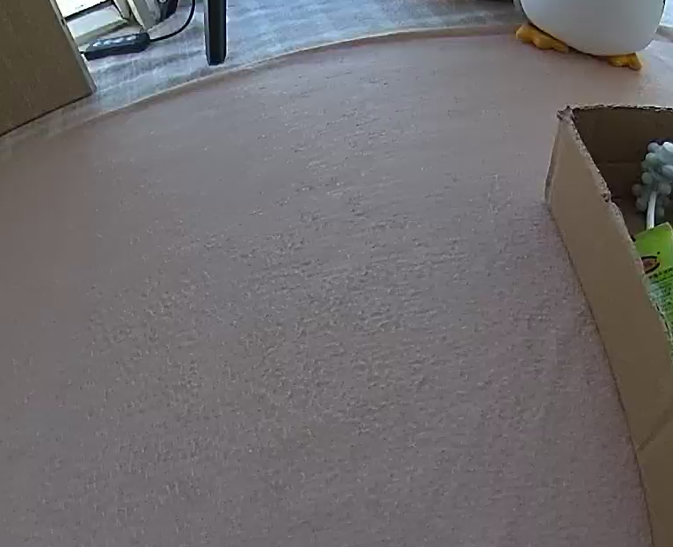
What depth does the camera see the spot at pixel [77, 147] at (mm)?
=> 389 millimeters.
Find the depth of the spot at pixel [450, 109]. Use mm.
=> 354 millimeters.
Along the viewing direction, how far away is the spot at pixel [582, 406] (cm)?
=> 22.4 centimeters.
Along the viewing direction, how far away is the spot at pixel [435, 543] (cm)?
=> 19.5 centimeters.
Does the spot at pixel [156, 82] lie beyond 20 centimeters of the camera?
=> Yep.
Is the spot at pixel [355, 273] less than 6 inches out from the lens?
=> Nope.
